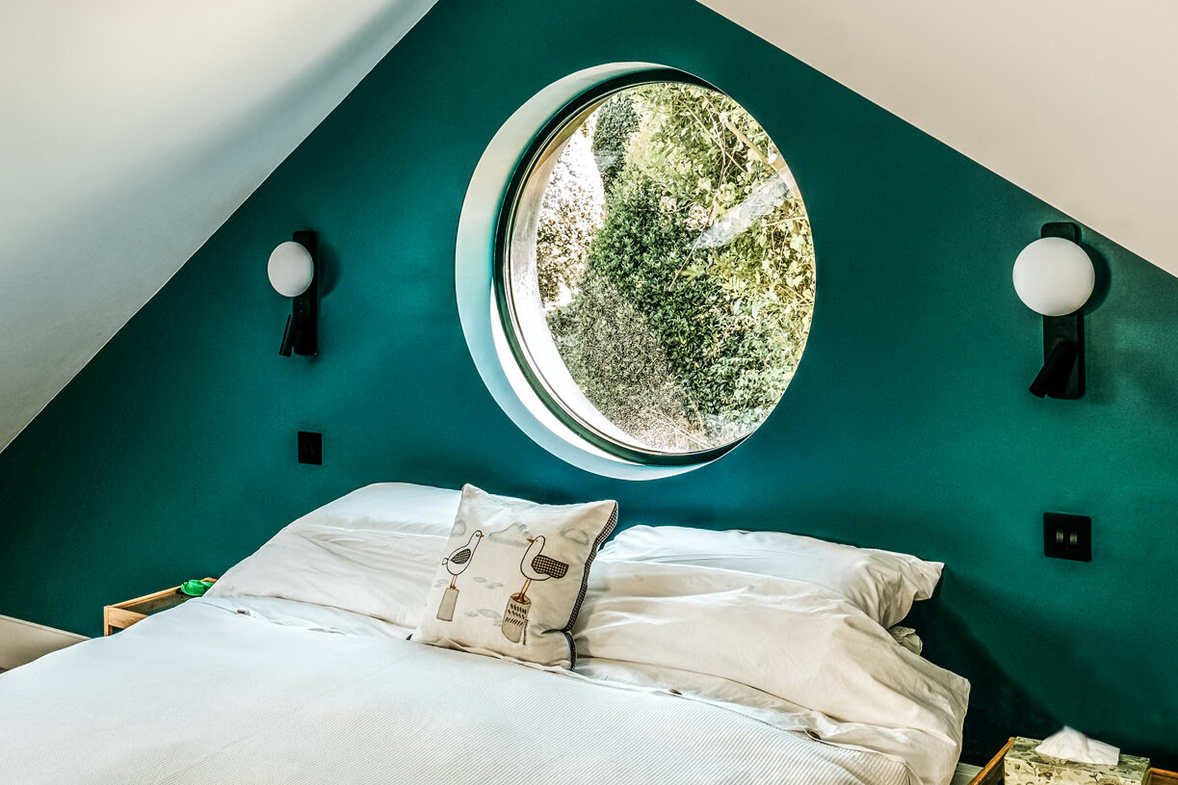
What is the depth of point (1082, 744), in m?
2.346
